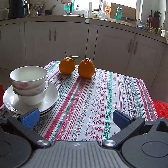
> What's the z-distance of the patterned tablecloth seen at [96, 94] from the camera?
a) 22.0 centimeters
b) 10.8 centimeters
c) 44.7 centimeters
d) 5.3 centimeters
c
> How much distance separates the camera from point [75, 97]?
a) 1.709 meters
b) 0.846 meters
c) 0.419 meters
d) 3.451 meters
c
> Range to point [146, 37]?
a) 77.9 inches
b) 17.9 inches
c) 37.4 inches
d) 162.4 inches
c
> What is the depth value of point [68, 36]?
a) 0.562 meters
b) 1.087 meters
b
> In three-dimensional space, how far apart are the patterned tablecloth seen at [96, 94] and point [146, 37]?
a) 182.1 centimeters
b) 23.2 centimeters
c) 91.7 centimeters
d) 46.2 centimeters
c
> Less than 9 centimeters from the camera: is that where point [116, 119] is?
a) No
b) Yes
a
